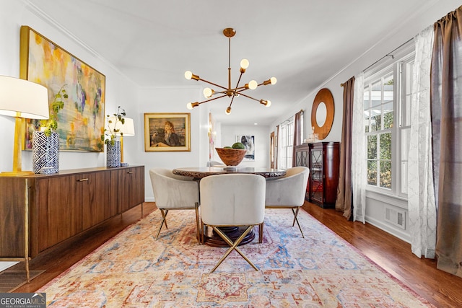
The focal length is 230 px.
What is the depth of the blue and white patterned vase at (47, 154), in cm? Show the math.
Edge pixels: (39, 130), (39, 173)
Physical size ≈ 36.9 cm
Apparent size = 173 - 130 = 43 px
Distance from the camera = focal length * physical size / apparent size = 230 * 36.9 / 43 = 197.4 cm
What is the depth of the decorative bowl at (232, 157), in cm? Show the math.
Edge pixels: (215, 149), (246, 151)
Physical size ≈ 35.2 cm
Apparent size = sqrt((246 - 215)^2 + (151 - 149)^2) = 31 px
Distance from the camera = focal length * physical size / apparent size = 230 * 35.2 / 31 = 261.2 cm
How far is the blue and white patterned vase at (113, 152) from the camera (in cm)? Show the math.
Edge pixels: (114, 140), (114, 167)
Physical size ≈ 39.0 cm
Apparent size = 167 - 140 = 27 px
Distance from the camera = focal length * physical size / apparent size = 230 * 39.0 / 27 = 332.2 cm
